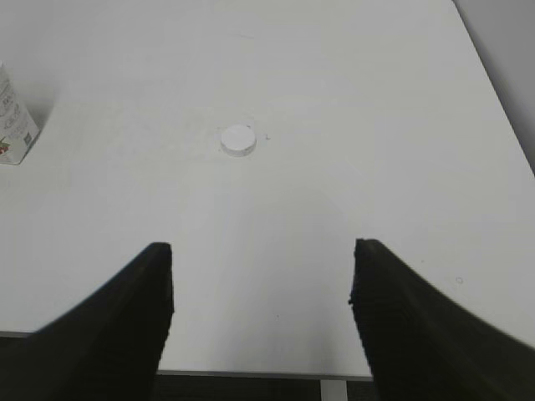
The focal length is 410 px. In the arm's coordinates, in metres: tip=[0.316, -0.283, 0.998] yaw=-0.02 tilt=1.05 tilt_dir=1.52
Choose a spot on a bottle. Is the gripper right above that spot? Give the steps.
Bottle: at (14, 121)
Spot straight below the gripper: (246, 398)
Gap right in the picture: about -0.232 m
Gap up in the picture: about 0.241 m
Picture right, in the arm's axes = (cos(yaw), sin(yaw)) = (cos(-0.02), sin(-0.02)) = (1.000, -0.020)
Picture up, in the arm's axes = (-sin(yaw), cos(yaw)) = (0.020, 1.000)
Move = gap right * picture right + gap up * picture up = -0.232 * (1.000, -0.020) + 0.241 * (0.020, 1.000) = (-0.227, 0.246) m
Target = tip + move = (0.316, -0.283) + (-0.227, 0.246) = (0.089, -0.037) m
Distance to move = sqrt((-0.227)^2 + 0.246^2) = 0.335 m
Lined up (within 0.02 m)? 0.335 >= 0.02, so no
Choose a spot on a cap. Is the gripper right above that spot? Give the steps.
Cap: at (239, 139)
Spot straight below the gripper: (246, 398)
Gap right in the picture: about -0.012 m
Gap up in the picture: about 0.261 m
Picture right, in the arm's axes = (cos(yaw), sin(yaw)) = (cos(-0.02), sin(-0.02)) = (1.000, -0.020)
Picture up, in the arm's axes = (-sin(yaw), cos(yaw)) = (0.020, 1.000)
Move = gap right * picture right + gap up * picture up = -0.012 * (1.000, -0.020) + 0.261 * (0.020, 1.000) = (-0.007, 0.261) m
Target = tip + move = (0.316, -0.283) + (-0.007, 0.261) = (0.309, -0.022) m
Distance to move = sqrt((-0.007)^2 + 0.261^2) = 0.261 m
Lined up (within 0.02 m)? 0.261 >= 0.02, so no
